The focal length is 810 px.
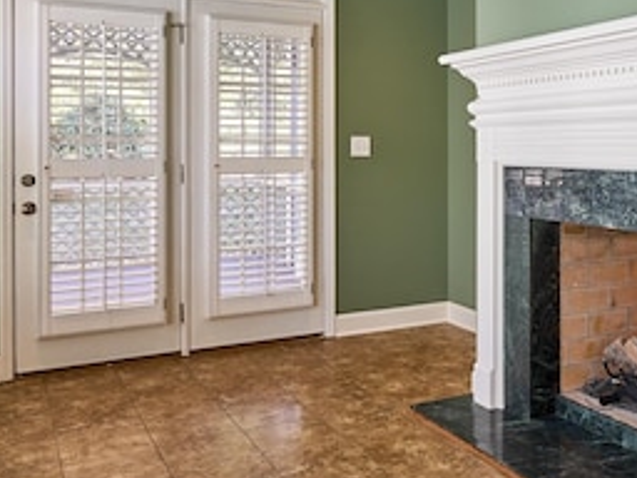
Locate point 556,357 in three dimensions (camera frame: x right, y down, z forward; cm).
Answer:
(103, 51, 341)

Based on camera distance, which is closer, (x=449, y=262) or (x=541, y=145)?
(x=541, y=145)

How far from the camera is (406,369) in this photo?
439 centimetres

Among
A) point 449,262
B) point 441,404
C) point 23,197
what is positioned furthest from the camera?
point 449,262

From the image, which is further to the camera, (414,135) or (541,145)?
(414,135)

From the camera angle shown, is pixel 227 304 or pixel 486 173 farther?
pixel 227 304

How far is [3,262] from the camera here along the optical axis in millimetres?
4552

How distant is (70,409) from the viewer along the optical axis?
4100 mm

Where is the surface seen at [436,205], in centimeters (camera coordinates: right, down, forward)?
(81, -23, 540)

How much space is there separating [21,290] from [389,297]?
2.10 meters

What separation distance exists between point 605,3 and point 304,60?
2.47m

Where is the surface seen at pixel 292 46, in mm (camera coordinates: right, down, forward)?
(-143, -1180, 4949)

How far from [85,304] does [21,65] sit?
1.29m

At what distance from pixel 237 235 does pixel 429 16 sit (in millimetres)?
1913

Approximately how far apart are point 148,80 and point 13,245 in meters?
1.09

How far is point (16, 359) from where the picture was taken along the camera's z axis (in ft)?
15.2

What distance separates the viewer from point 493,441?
3206 mm

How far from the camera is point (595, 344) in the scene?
3464 mm

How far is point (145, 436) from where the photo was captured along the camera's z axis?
3667 millimetres

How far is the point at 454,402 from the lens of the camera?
3.73 m

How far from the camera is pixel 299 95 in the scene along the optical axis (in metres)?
5.00

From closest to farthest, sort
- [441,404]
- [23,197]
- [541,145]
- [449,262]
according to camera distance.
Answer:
[541,145]
[441,404]
[23,197]
[449,262]

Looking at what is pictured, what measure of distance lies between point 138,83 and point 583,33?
9.15 ft
